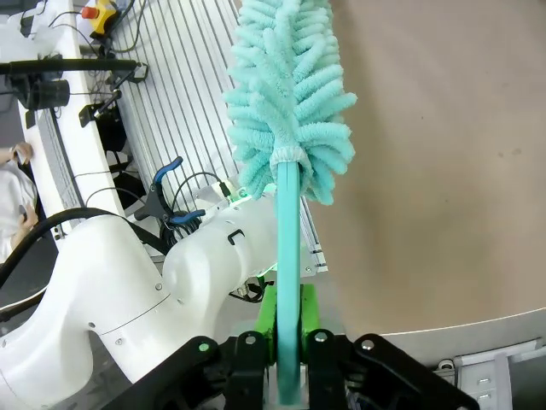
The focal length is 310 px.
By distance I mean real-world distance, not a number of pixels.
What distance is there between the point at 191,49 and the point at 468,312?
0.710 metres

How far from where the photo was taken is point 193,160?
2.219 ft

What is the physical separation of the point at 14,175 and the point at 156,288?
4.356ft

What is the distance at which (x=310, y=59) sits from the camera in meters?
0.132

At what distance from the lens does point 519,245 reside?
0.968ft

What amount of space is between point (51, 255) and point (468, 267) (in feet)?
5.202

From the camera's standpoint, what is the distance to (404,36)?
0.967 feet

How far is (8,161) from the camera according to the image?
95.8 cm

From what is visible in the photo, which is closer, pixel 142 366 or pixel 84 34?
pixel 142 366

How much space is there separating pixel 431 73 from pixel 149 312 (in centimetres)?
42.0

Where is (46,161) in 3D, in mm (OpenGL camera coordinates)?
(-793, 179, -869)

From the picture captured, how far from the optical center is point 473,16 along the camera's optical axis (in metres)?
0.245

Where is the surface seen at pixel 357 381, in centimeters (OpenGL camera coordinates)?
(3.1, -6.1, -9.6)

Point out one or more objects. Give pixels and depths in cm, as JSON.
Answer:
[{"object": "duster handle", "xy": [287, 230], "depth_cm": 12.4}]

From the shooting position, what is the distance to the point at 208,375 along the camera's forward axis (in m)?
0.097

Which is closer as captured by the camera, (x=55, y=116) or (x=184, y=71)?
(x=184, y=71)

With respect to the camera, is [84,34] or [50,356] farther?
[84,34]

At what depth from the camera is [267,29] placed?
13.7cm
